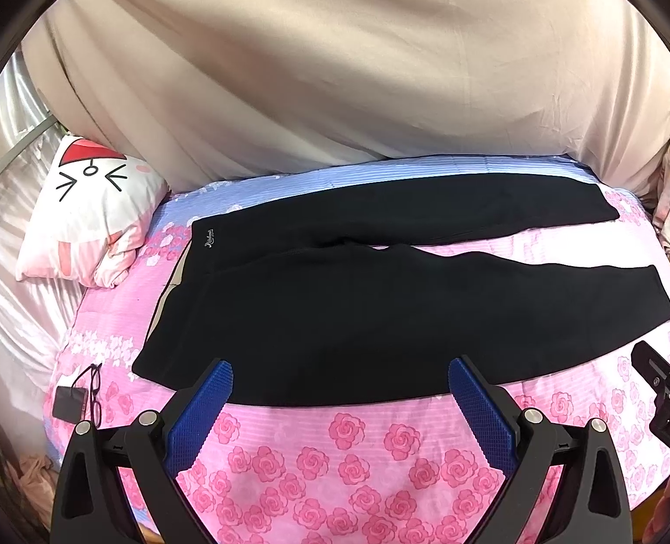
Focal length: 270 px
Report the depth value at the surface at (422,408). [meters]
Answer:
About 0.268 meters.
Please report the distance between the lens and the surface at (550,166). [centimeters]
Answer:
The depth is 50.5 centimeters.
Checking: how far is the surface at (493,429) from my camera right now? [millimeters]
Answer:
66 millimeters from the camera.
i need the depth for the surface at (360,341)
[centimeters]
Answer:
Estimated at 33.2 centimeters.
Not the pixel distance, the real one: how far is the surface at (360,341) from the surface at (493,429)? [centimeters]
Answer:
Looks like 27.0 centimeters.
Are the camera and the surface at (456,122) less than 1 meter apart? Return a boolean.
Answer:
True
